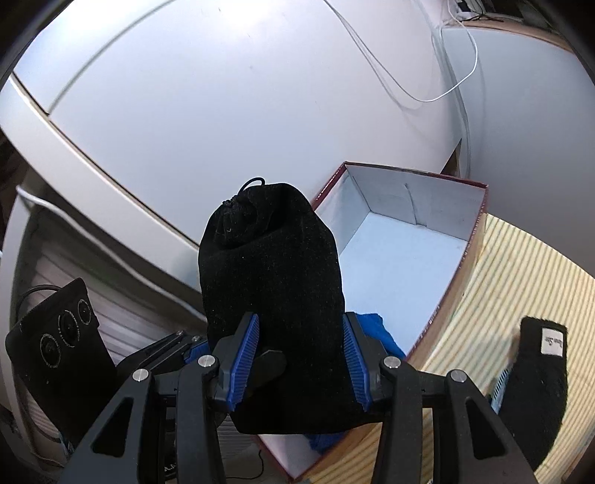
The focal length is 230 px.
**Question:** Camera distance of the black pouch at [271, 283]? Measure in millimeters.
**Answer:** Approximately 113 millimeters.

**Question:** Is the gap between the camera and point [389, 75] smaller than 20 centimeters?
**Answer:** No.

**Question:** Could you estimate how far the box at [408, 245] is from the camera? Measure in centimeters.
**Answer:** Approximately 27.0 centimeters.

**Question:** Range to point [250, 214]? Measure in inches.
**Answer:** Approximately 5.3 inches.

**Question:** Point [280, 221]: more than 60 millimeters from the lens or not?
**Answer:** Yes.

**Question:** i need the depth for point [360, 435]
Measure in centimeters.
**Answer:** Approximately 15.4 centimeters.

